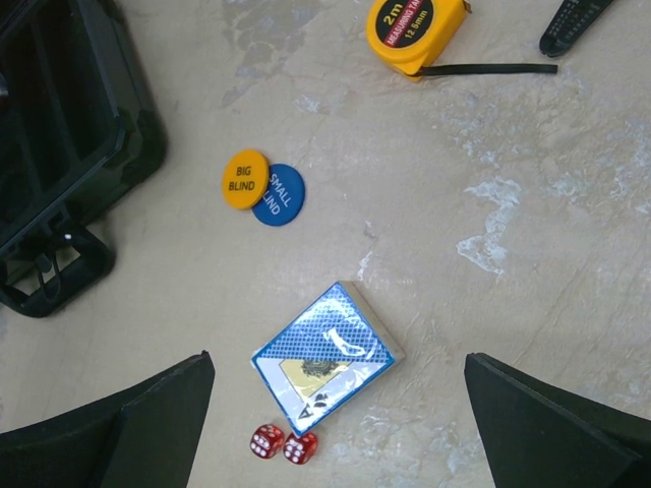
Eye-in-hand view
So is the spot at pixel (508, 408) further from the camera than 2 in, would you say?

Yes.

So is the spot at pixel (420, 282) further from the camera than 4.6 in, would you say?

Yes.

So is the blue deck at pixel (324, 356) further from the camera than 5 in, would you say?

Yes.

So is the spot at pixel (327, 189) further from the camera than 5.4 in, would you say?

Yes.

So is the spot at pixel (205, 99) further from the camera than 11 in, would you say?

Yes.

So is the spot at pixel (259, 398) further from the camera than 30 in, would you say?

No.

